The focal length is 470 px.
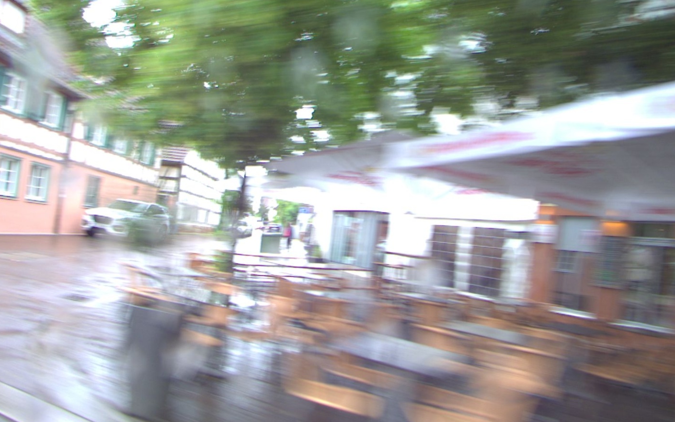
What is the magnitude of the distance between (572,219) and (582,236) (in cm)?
41

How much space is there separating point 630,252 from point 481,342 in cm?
412

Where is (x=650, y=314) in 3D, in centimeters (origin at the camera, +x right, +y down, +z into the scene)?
(560, 181, 900)

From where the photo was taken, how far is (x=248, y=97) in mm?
3763

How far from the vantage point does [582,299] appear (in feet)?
34.5

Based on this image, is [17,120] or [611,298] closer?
[611,298]

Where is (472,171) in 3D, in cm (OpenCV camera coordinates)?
(153, -43, 562)

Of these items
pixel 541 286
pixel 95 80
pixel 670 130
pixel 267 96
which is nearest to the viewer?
pixel 670 130

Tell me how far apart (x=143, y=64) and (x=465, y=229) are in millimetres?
11204

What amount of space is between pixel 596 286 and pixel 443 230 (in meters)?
6.02

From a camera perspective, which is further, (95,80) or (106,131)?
(95,80)

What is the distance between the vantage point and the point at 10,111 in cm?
1397

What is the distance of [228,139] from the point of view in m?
5.49

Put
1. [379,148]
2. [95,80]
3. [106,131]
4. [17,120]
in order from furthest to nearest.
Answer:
1. [17,120]
2. [379,148]
3. [95,80]
4. [106,131]

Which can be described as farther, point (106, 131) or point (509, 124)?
point (106, 131)

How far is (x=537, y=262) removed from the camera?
1083cm

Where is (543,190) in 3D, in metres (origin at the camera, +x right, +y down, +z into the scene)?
(2.57, -0.24, 6.23)

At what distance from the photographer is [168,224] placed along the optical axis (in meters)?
3.30

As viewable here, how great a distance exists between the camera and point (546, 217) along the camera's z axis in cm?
1075

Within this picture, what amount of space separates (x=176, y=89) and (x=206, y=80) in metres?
0.31

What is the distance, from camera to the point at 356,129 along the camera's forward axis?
8.36 metres

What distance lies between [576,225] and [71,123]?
16419mm

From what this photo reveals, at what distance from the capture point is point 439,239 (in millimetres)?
15163
